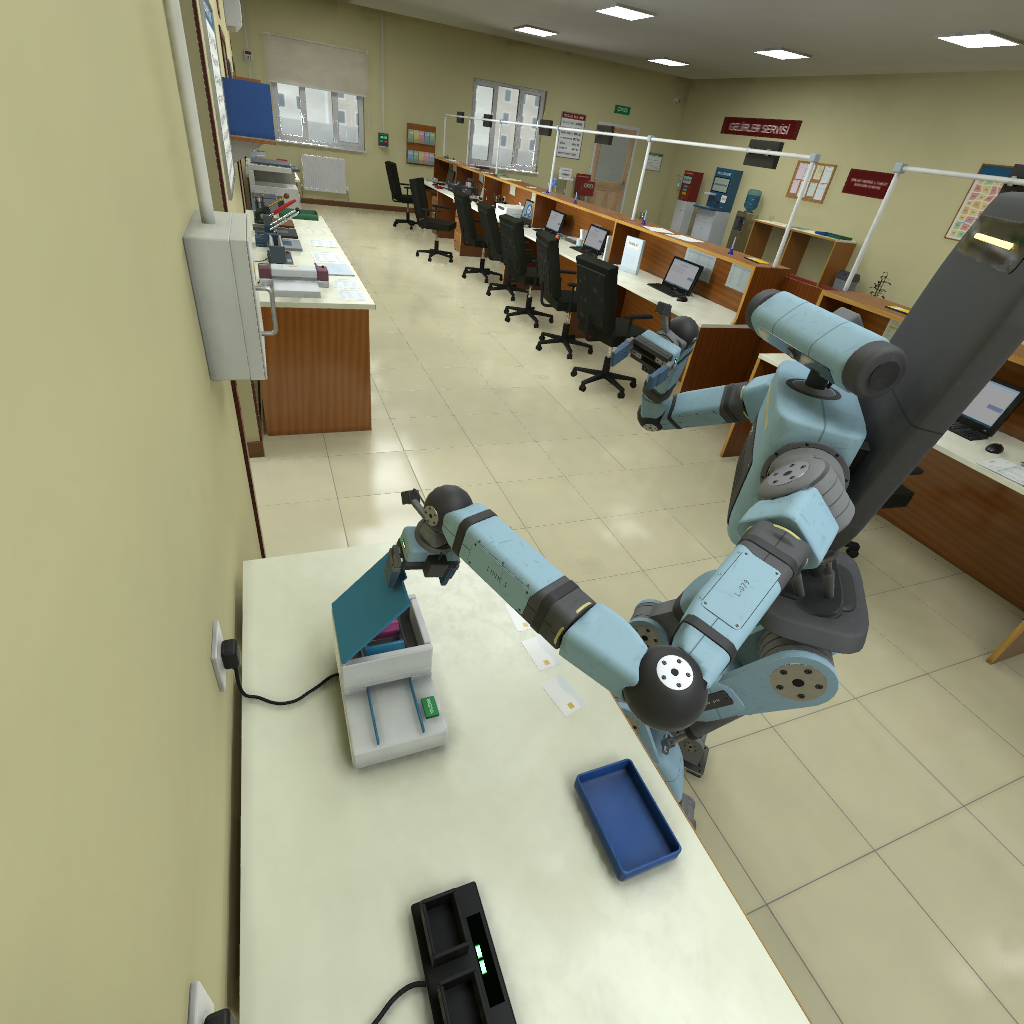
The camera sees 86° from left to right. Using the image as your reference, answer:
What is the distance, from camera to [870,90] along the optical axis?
8.86m

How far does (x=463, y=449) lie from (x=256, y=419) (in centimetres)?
121.1

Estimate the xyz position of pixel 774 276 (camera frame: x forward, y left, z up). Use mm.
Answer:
(3900, -1883, 1690)

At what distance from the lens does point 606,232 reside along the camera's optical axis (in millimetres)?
5642

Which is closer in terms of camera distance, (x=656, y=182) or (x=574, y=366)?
(x=574, y=366)

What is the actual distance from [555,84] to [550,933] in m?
14.39

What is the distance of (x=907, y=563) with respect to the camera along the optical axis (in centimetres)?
307.0

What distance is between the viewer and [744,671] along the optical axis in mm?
1180

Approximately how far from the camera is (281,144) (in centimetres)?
1038.4

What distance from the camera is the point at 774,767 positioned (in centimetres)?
191.0

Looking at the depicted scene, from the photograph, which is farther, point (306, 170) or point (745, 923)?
point (306, 170)

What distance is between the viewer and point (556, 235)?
627.6cm

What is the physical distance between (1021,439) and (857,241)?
27.932ft

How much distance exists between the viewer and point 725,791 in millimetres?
1813

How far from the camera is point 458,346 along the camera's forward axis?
5111 mm

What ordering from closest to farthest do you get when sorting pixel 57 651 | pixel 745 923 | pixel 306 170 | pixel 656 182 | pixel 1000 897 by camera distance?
pixel 57 651
pixel 745 923
pixel 1000 897
pixel 306 170
pixel 656 182

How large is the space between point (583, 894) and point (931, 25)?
884.5 centimetres

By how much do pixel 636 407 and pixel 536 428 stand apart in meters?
1.04

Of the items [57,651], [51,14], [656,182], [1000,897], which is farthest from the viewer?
[656,182]

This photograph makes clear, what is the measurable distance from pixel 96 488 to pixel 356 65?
12.98 meters

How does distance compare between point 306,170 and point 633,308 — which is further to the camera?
point 306,170

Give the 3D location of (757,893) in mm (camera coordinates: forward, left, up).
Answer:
(1571, -709, -1102)

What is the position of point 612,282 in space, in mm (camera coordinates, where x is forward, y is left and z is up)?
(3950, -730, 1668)
